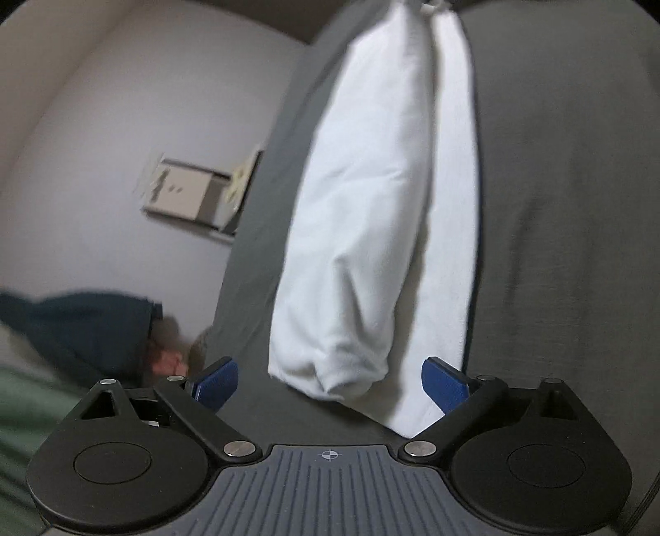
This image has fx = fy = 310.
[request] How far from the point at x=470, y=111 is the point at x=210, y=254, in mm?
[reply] approx 1718 mm
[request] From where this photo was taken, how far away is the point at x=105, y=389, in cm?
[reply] Roughly 7.7 cm from the viewpoint.
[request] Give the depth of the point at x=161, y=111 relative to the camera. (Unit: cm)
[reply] Roughly 154.8 cm.
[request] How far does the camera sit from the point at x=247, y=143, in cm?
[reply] The depth is 182.2 cm.
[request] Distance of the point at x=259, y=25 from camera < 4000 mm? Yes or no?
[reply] yes
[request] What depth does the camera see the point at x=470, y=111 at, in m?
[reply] 0.197 m, roughly.
